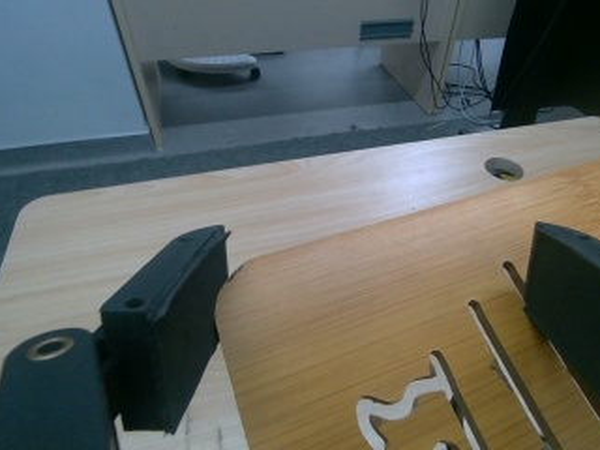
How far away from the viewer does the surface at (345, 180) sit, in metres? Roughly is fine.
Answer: 0.5 m
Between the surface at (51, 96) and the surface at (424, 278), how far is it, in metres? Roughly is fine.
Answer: 1.6 m
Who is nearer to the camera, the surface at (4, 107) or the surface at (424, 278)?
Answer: the surface at (424, 278)
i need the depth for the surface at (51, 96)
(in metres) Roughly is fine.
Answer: 1.4 m
